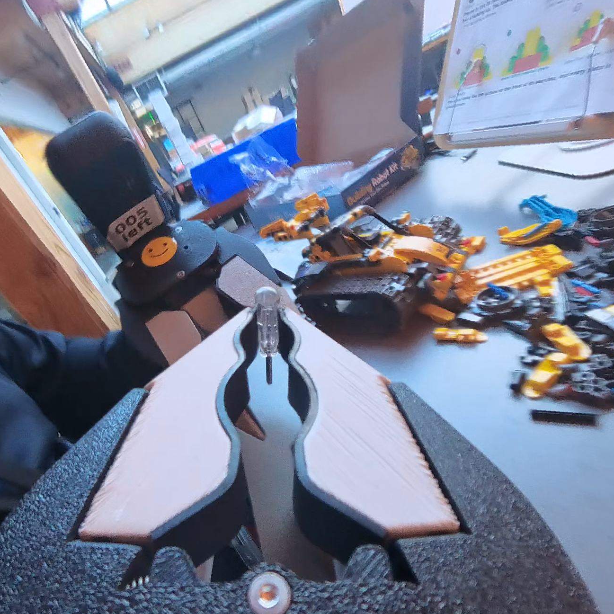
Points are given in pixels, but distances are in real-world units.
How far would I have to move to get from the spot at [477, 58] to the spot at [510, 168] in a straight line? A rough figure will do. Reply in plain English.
The spot at [477, 58] and the spot at [510, 168] sit about 6 inches from each other.
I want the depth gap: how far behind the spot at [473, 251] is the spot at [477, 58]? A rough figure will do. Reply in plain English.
Along the depth axis, the spot at [477, 58] lies beyond the spot at [473, 251] by 7 inches.
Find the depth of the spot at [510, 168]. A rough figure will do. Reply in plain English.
Looking through the camera, the spot at [510, 168] is about 25 inches away.
